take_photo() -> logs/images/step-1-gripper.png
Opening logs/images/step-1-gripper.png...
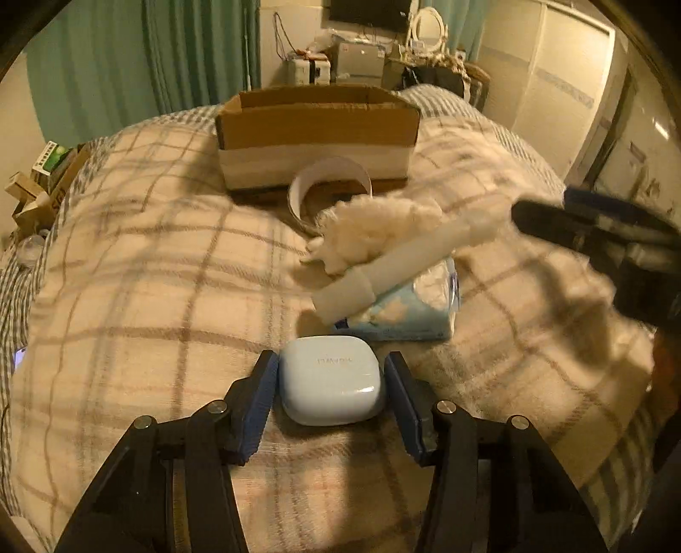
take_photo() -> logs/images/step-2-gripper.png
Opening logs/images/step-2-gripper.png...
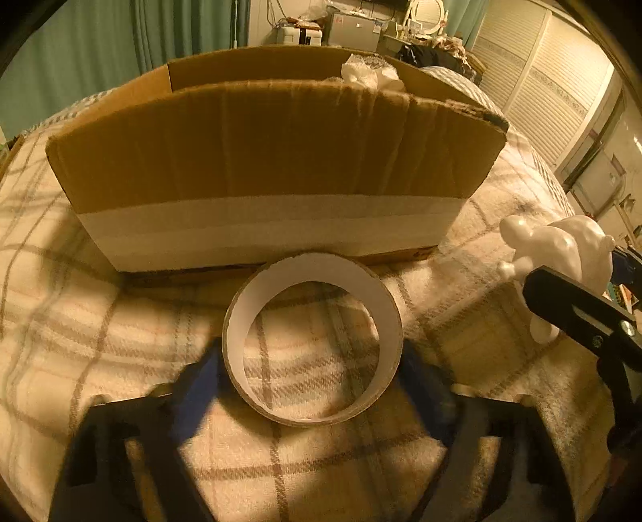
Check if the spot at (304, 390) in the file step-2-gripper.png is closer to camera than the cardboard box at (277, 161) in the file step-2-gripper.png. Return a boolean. false
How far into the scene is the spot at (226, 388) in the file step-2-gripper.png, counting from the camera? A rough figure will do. The depth is 101 mm.
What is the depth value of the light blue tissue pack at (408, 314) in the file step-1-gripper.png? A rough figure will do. That's 129 mm.
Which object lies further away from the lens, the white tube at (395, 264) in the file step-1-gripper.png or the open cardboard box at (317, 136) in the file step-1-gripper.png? My answer is the open cardboard box.
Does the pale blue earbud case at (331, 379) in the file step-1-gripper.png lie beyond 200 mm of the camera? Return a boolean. false
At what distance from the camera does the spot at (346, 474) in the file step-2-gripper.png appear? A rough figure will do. Roughly 85 mm from the viewpoint.
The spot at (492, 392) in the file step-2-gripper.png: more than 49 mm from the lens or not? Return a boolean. true
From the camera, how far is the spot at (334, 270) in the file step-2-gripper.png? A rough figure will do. Somewhere near 127 mm.
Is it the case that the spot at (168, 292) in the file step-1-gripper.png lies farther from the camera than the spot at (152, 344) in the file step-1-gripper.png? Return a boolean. true
